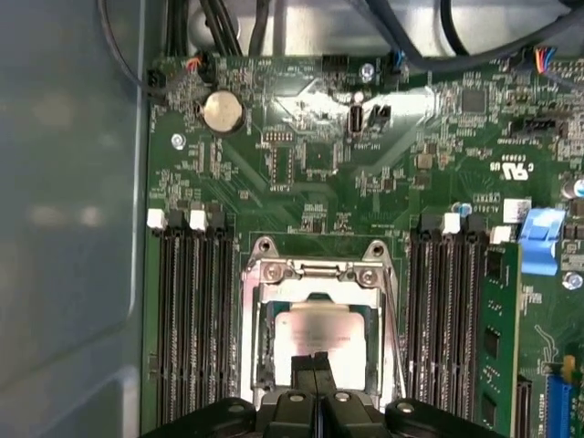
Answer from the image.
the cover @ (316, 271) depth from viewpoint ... 17cm
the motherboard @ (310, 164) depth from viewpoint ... 18cm
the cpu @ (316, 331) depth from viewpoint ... 17cm
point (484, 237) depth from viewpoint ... 17cm
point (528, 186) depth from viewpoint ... 17cm
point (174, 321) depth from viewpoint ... 18cm
